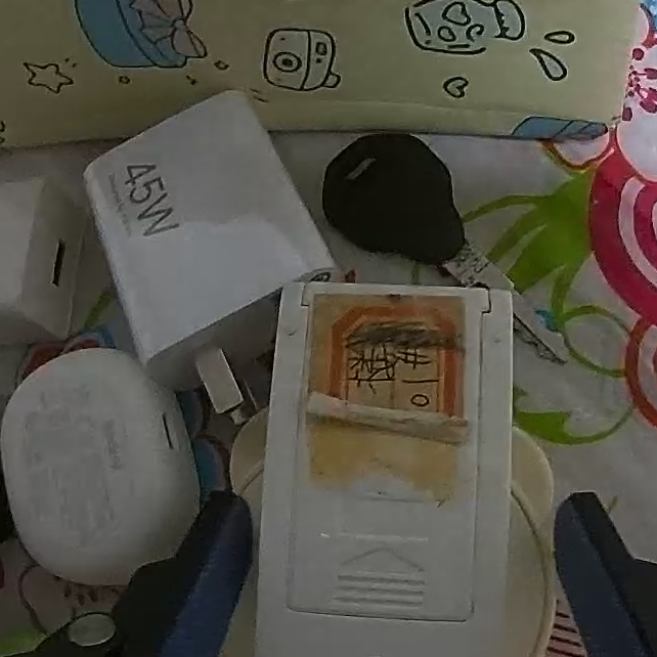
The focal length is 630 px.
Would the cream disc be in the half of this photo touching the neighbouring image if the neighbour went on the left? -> No
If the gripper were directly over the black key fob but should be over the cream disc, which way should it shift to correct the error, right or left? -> Right
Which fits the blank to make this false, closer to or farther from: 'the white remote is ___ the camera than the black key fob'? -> Farther from
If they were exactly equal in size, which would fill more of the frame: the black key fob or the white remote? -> The white remote
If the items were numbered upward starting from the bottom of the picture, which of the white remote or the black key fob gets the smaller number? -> The white remote
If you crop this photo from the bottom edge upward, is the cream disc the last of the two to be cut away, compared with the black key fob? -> No
